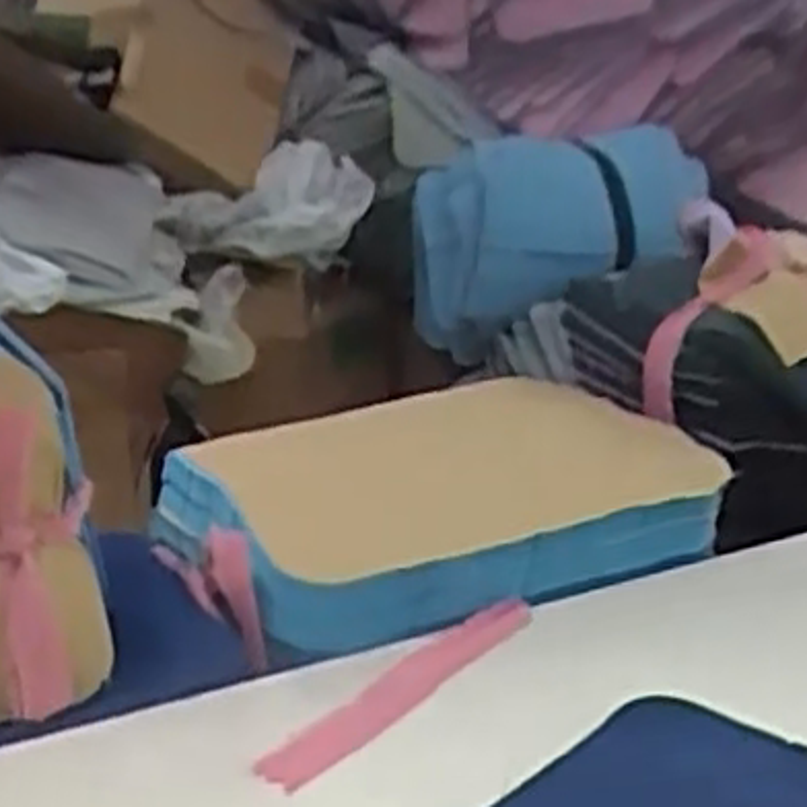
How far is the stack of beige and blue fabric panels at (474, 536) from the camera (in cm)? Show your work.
Edges: (190, 559), (714, 451)
Physical span ≈ 30.1 cm
Apparent span = √((714 - 190)² + (559 - 451)²) = 535 px
Focal length ≈ 1400 px
Distance = focal length × physical span / apparent span = 1400 × 30.1 / 535 = 78.8 cm
